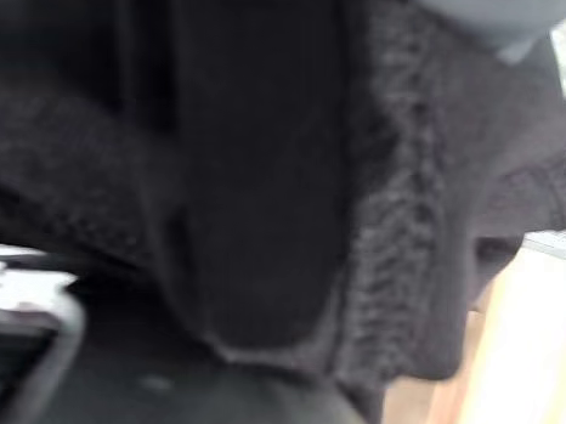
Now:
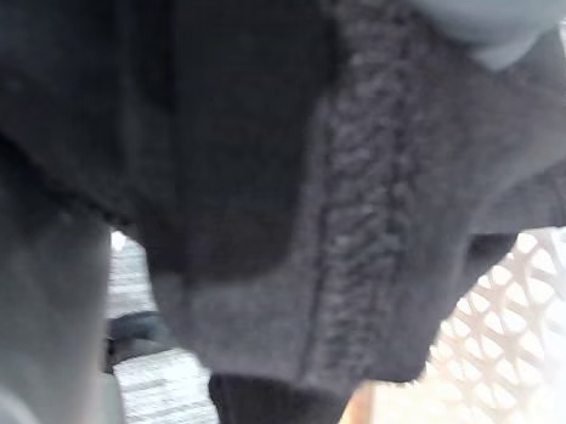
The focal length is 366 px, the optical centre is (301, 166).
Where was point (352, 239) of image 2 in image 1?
moved
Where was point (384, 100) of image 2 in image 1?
moved
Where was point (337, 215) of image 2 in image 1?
moved
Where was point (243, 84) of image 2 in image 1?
moved
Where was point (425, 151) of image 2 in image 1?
moved
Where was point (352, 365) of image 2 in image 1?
moved
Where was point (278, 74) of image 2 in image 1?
moved
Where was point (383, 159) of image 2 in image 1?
moved
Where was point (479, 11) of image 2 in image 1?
moved
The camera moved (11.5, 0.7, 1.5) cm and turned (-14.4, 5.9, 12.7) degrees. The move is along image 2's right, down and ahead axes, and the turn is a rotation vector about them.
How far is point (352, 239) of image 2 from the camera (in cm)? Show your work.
Match in image 1: it moved, so can't triangulate
Depth ≈ 6.6 cm
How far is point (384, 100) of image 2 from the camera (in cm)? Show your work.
Match in image 1: it moved, so can't triangulate
Depth ≈ 6.2 cm
